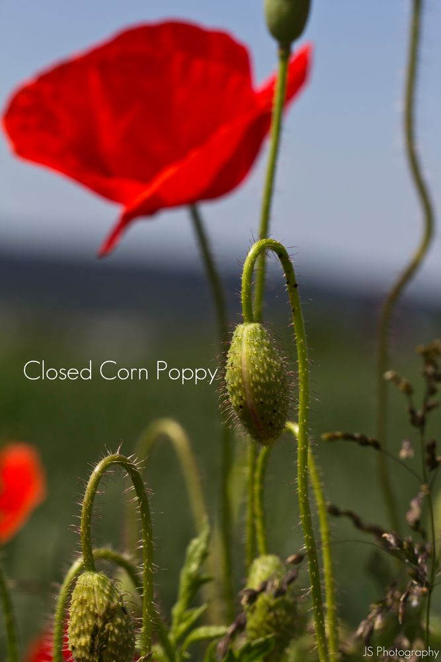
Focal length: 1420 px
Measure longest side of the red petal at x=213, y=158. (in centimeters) 6.4 centimetres
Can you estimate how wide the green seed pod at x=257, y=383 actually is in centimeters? 1.0 centimetres
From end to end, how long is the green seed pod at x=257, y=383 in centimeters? 1.9 centimetres
